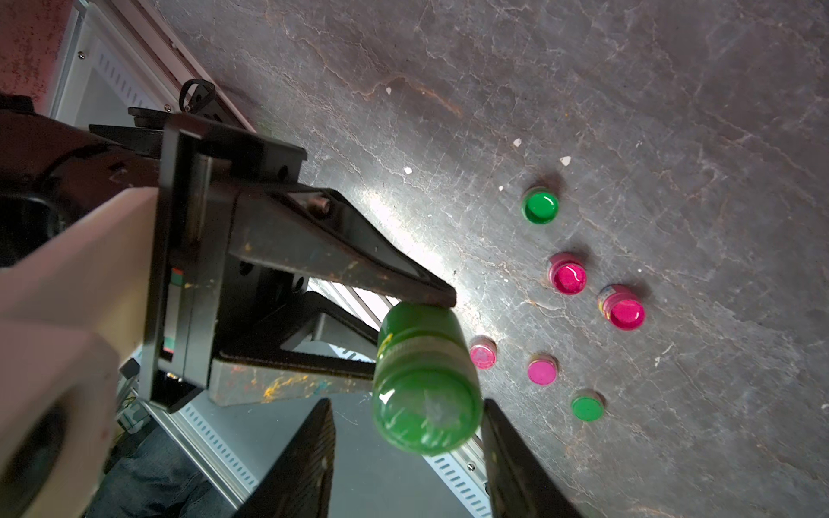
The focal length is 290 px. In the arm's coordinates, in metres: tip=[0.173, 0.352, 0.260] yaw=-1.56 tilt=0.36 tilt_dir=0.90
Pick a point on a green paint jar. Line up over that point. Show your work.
Green paint jar: at (417, 331)
Where the gripper would land: (411, 419)
Error right in the image: about -0.001 m
Error up in the image: about 0.026 m
Image right, in the arm's axes = (cos(yaw), sin(yaw)) = (cos(-1.56), sin(-1.56)) = (0.011, -1.000)
Image up, in the arm's axes = (-sin(yaw), cos(yaw)) = (1.000, 0.011)
Move = error right * image right + error up * image up = -0.001 * (0.011, -1.000) + 0.026 * (1.000, 0.011) = (0.026, 0.001) m
New position = tip + move = (0.173, 0.352) + (0.026, 0.001) = (0.199, 0.353) m
Length of the move = sqrt(0.026^2 + 0.001^2) = 0.026 m
Lined up before moving (within 0.02 m)? 0.026 >= 0.02, so no
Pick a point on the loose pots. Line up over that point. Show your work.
Loose pots: at (567, 276)
Where the gripper would land: (411, 419)
Error right in the image: about 0.093 m
Error up in the image: about -0.014 m (measured parallel to the ground, though from here the point appears above the landing spot)
Image right, in the arm's axes = (cos(yaw), sin(yaw)) = (cos(-1.56), sin(-1.56)) = (0.011, -1.000)
Image up, in the arm's axes = (-sin(yaw), cos(yaw)) = (1.000, 0.011)
Move = error right * image right + error up * image up = 0.093 * (0.011, -1.000) + (-0.014) * (1.000, 0.011) = (-0.013, -0.093) m
New position = tip + move = (0.173, 0.352) + (-0.013, -0.093) = (0.160, 0.259) m
Length of the move = sqrt((-0.013)^2 + (-0.093)^2) = 0.094 m
Lined up before moving (within 0.02 m)? 0.094 >= 0.02, so no
